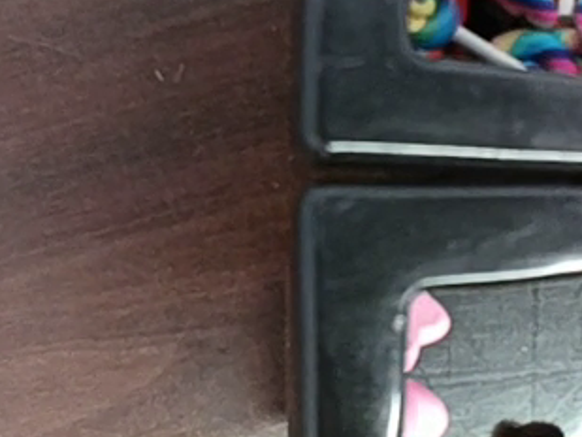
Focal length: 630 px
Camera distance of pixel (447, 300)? 5.3 inches
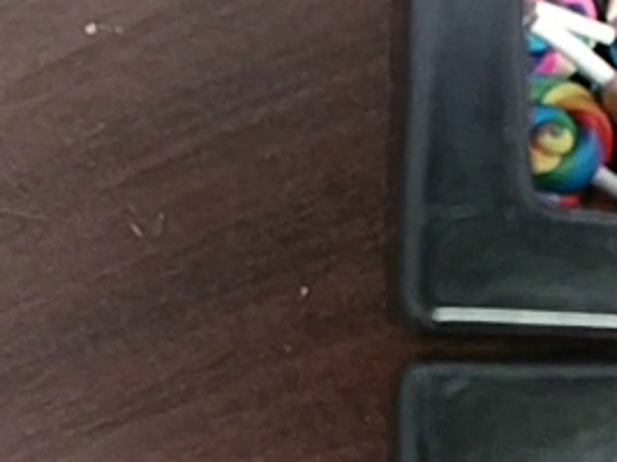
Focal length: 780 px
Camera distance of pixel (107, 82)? 7.8 inches
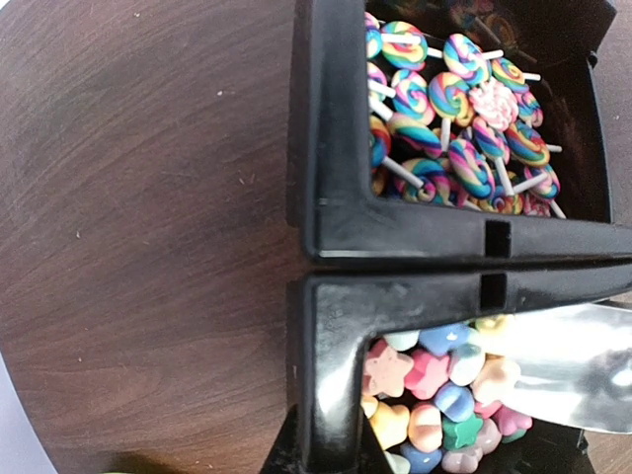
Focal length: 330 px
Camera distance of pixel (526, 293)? 2.5 inches
